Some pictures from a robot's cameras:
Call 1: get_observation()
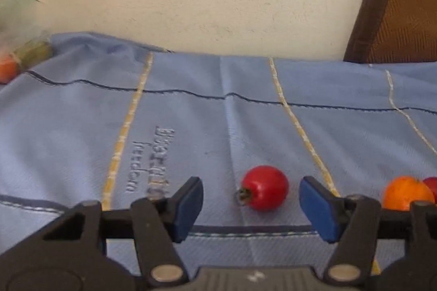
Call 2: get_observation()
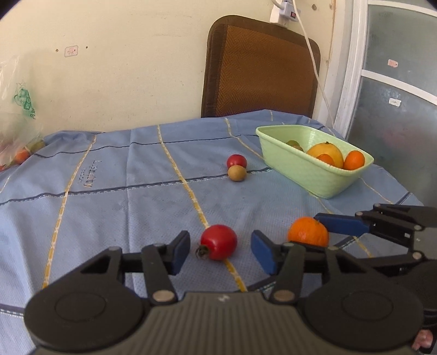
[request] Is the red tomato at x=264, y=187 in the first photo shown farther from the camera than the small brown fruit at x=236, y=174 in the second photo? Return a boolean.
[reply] False
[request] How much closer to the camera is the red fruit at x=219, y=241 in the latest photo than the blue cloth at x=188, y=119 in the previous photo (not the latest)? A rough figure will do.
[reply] 11 cm
